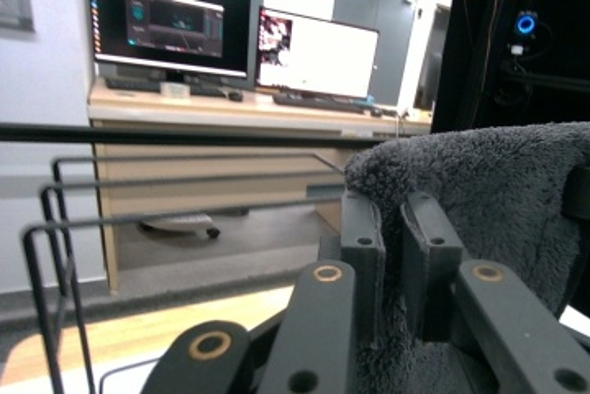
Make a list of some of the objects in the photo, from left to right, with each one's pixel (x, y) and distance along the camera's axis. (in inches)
black keyboard: [117, 84], 50.4 in
wooden desk: [148, 332], 18.0 in
computer monitor: [177, 38], 58.5 in
wooden desk: [258, 112], 54.7 in
black keyboard: [282, 99], 65.0 in
computer monitor: [295, 53], 68.1 in

